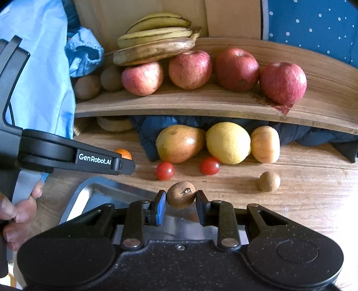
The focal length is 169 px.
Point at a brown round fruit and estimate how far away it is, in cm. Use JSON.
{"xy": [180, 195], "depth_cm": 13.3}
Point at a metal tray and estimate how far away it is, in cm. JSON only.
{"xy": [94, 192], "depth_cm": 22.1}
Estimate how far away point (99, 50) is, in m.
0.23
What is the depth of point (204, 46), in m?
0.22
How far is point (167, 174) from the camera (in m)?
0.22
